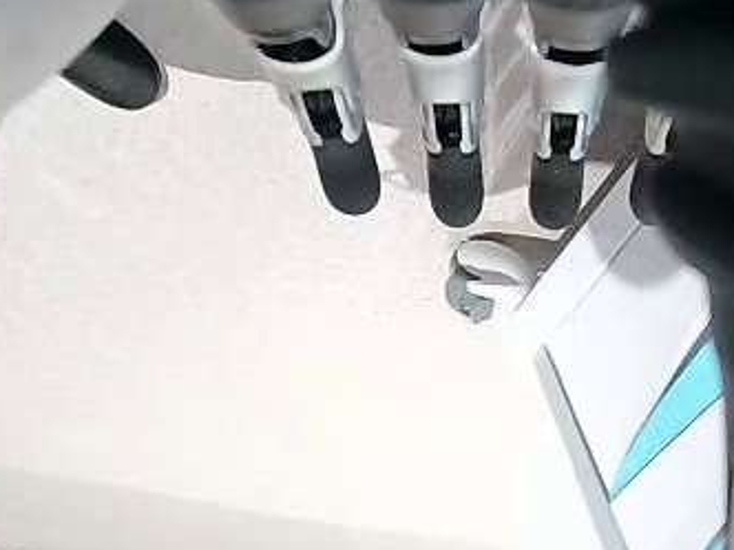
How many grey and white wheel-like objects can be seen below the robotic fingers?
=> There is one grey and white wheel-like object.
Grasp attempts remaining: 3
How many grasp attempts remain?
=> There are 3 grasp attempts remaining.
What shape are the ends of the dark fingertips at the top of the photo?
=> The ends of the dark fingertips are rounded.
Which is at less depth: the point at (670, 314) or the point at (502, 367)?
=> The point at (670, 314).
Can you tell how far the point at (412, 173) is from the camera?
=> 82.2 centimetres.
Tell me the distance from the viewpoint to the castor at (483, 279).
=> 79.9 centimetres.
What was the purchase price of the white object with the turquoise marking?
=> The photo cannot show that.
